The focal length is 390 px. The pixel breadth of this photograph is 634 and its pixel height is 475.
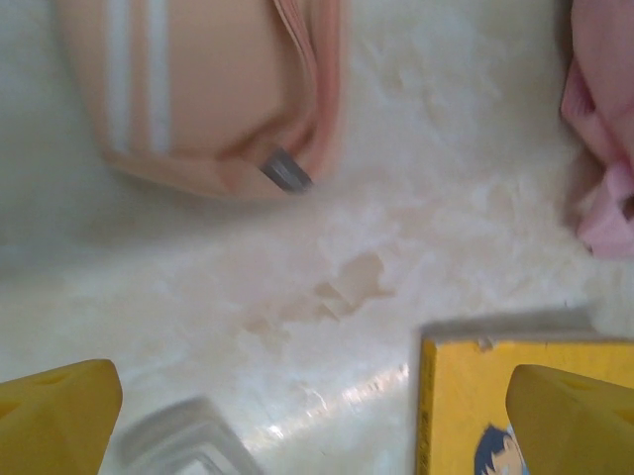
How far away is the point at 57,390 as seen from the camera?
7.5 centimetres

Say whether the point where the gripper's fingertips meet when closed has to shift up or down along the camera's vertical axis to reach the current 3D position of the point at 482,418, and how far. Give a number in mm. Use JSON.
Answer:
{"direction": "down", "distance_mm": 62}

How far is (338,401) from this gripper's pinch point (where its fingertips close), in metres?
0.112

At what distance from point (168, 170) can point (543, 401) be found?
135 mm

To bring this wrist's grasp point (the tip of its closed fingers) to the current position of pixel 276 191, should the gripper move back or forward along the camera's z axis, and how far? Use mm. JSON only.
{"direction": "forward", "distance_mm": 65}

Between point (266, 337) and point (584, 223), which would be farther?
point (584, 223)

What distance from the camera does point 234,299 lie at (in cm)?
17.7

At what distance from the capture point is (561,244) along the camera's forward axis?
0.821 feet

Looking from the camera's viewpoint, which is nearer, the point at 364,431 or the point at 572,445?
the point at 572,445

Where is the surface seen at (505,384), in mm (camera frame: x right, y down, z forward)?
(107, 79, 212)

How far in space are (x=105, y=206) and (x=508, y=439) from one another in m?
0.238

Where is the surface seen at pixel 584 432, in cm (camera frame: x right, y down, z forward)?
(5.0, 3.5, 7.0)

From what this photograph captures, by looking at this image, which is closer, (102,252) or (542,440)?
(542,440)

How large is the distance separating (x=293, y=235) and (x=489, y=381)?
134mm

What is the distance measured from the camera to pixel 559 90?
0.821ft

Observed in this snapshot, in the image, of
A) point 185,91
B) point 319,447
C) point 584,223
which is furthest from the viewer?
point 584,223

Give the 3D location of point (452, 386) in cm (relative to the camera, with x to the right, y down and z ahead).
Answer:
(7.5, 7.7, 20.4)

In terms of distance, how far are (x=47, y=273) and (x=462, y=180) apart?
20.8 cm

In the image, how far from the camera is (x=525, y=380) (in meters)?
0.088

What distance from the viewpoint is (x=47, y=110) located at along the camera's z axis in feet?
0.496

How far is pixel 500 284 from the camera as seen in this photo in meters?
0.232

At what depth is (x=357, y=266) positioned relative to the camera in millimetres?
198

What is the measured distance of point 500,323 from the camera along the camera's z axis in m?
0.232

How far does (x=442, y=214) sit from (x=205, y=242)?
0.423ft

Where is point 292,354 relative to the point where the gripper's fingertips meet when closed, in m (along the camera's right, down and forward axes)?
(-0.009, 0.020, 0.093)

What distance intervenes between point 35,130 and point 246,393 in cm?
14.0

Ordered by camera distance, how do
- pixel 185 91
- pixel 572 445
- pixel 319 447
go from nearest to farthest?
pixel 572 445 → pixel 185 91 → pixel 319 447
